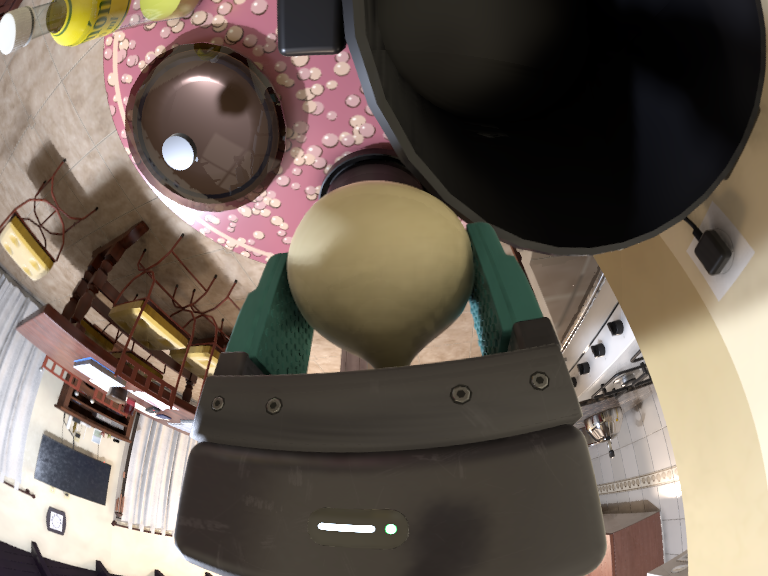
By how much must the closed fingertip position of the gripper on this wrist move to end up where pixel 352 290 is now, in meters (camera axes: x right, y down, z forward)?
(-0.009, 0.008, -0.043)

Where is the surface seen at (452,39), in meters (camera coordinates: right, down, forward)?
(0.072, -0.260, 0.237)

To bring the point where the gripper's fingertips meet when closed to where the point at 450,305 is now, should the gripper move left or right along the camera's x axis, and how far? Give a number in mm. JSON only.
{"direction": "right", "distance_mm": 22}

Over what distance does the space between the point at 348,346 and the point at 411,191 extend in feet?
0.186

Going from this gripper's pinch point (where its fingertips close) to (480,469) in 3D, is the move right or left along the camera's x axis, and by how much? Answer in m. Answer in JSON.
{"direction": "right", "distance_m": 0.018}

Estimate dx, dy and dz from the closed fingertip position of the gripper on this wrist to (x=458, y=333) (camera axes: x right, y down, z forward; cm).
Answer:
(54.7, 34.1, 202.6)

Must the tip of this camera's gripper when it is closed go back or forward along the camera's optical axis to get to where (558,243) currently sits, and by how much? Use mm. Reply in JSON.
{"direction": "forward", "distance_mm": 45}

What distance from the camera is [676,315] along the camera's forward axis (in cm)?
26.3

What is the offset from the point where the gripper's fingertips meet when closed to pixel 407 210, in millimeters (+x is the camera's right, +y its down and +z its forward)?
(8, -16, -42)

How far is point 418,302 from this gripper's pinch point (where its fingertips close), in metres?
0.044

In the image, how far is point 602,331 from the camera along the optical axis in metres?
0.660

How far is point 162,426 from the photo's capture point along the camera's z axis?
113.28 inches

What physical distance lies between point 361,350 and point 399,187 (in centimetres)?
5.6

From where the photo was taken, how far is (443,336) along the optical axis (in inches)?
85.96

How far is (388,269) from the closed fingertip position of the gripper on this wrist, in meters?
0.045

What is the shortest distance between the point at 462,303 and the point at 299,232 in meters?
0.062

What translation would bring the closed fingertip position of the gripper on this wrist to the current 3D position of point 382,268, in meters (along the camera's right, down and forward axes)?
(0.000, 0.002, -0.045)

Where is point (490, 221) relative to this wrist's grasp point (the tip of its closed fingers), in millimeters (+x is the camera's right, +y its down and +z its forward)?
(62, -31, 32)

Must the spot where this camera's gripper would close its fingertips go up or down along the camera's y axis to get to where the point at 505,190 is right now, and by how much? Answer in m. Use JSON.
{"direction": "up", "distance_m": 0.065}

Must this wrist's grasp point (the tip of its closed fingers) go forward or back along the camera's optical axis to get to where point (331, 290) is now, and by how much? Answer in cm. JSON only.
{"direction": "back", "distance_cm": 4.1}
